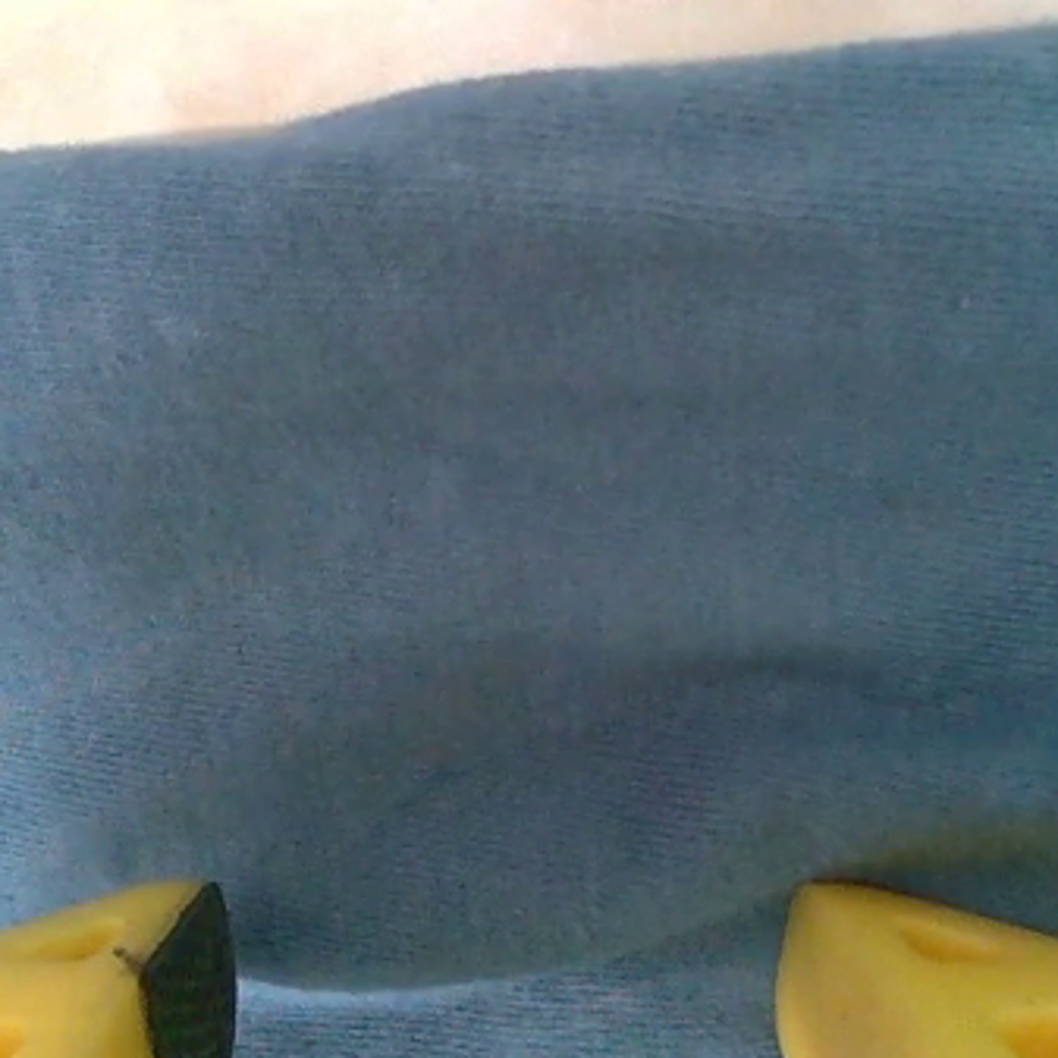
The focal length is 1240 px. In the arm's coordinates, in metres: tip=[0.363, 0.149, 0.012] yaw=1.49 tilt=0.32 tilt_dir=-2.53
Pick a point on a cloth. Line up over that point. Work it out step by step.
Cloth: pixel (507, 525)
Spot straight below the gripper: (517, 927)
Gap right in the picture ≈ -0.002 m
Gap up in the picture ≈ 0.032 m
Picture right, in the arm's axes = (cos(yaw), sin(yaw)) = (cos(1.49), sin(1.49)) = (0.081, 0.997)
Picture up, in the arm's axes = (-sin(yaw), cos(yaw)) = (-0.997, 0.081)
Move = gap right × picture right + gap up × picture up = -0.002 × (0.081, 0.997) + 0.032 × (-0.997, 0.081) = (-0.032, 0.001) m
New position = tip + move = (0.363, 0.149) + (-0.032, 0.001) = (0.331, 0.150) m
Distance to move = √((-0.032)² + 0.001²) = 0.032 m
Already lined up (within 0.02 m)? 0.032 ≥ 0.02, so no
